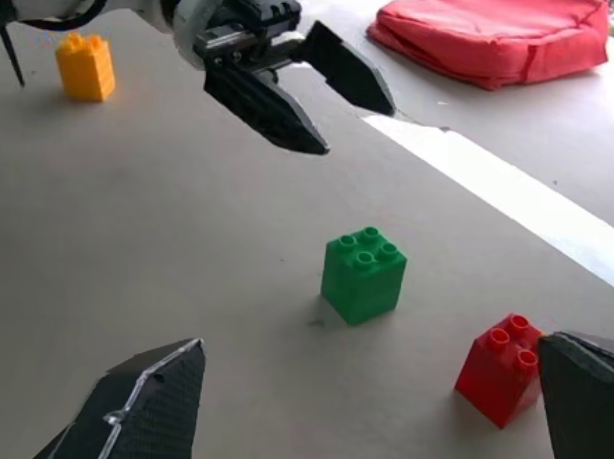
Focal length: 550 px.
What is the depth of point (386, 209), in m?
0.364
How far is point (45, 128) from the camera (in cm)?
40.1
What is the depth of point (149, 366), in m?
0.084
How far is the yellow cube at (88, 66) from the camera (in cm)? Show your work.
True size ≈ 4.0 cm
Opposite edges: (58, 69), (113, 65)
Apparent size = √((113 − 58)² + (69 − 65)²) = 55 px
Depth = focal length × true size ÷ apparent size = 550 × 4.0 ÷ 55 = 40.0 cm
